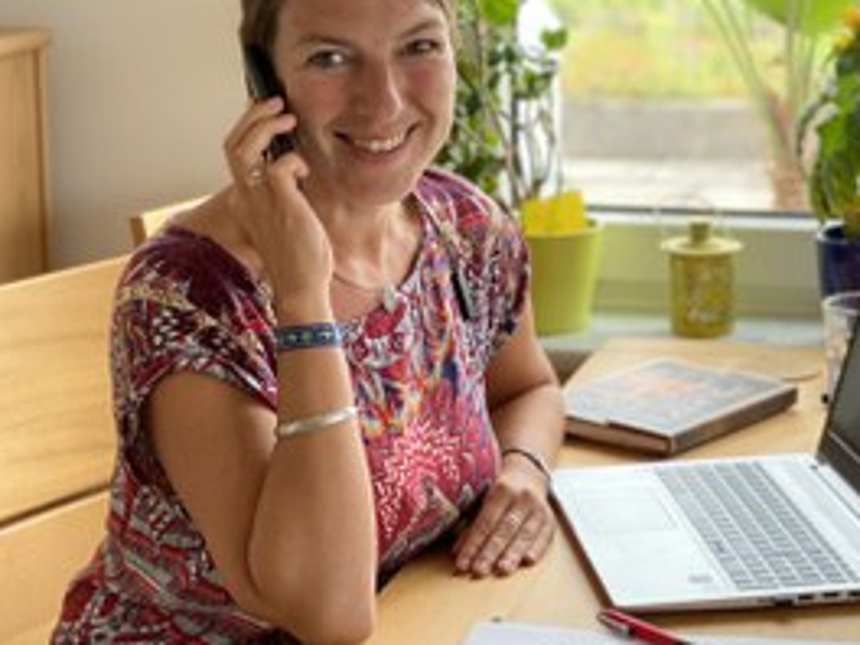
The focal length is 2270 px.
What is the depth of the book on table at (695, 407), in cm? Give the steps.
Edge pixels: (564, 404), (793, 404)
True size ≈ 23.4 cm
Size in pixels = 793 - 564 = 229 px
Depth = focal length × true size / size in pixels = 2270 × 23.4 / 229 = 232.0 cm
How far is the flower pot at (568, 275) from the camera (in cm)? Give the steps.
Edge pixels: (565, 233), (564, 336)
True size ≈ 13.2 cm
Size in pixels = √((565 - 564)² + (336 - 233)²) = 103 px
Depth = focal length × true size / size in pixels = 2270 × 13.2 / 103 = 290.9 cm
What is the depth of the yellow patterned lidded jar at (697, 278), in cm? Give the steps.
Edge pixels: (702, 219), (702, 338)
True size ≈ 15.2 cm
Size in pixels = 338 - 219 = 119 px
Depth = focal length × true size / size in pixels = 2270 × 15.2 / 119 = 289.9 cm
